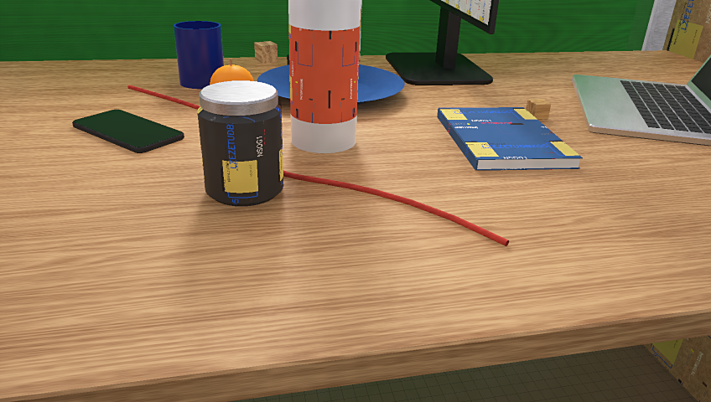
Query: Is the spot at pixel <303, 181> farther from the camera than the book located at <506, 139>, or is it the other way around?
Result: book located at <506, 139>
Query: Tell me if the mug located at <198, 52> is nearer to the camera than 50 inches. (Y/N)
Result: Y
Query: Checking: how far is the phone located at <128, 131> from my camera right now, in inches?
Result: 29.8
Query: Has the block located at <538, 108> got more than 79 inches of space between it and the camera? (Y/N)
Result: N
